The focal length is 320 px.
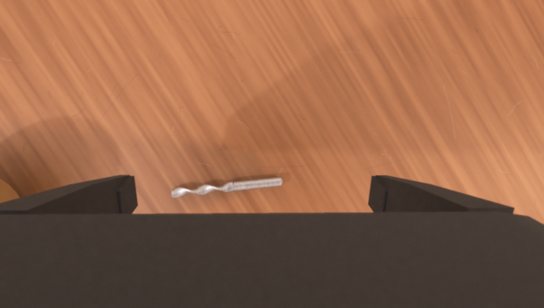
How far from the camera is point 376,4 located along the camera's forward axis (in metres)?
0.180

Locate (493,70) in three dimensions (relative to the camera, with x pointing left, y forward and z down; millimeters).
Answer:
(-128, 186, -48)

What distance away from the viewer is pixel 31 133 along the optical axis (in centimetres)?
17.0

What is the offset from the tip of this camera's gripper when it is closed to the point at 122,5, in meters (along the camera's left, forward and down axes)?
(0.071, 0.033, -0.094)

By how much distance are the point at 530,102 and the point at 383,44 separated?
94 mm

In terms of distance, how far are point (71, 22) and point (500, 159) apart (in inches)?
9.81

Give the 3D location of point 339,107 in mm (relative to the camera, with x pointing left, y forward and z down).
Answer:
(-37, 181, -26)

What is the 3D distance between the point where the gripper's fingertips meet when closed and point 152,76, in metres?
0.088

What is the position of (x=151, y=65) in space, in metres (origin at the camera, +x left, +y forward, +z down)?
(0.064, 0.173, -0.047)

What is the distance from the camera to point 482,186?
18.8 centimetres

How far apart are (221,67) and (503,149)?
0.169 m

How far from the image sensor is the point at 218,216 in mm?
63

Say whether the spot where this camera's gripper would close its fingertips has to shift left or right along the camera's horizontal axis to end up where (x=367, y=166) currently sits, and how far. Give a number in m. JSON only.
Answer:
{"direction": "right", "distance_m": 0.061}

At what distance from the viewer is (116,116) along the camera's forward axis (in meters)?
0.172

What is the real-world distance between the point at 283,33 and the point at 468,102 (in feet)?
0.370

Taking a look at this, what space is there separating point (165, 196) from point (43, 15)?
113mm

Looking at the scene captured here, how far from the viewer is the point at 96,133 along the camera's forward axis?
0.172 meters

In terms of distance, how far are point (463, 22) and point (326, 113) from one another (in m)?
0.094

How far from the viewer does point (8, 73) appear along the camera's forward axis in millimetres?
168

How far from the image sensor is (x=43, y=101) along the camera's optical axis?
0.169m

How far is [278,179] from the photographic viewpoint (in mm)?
175
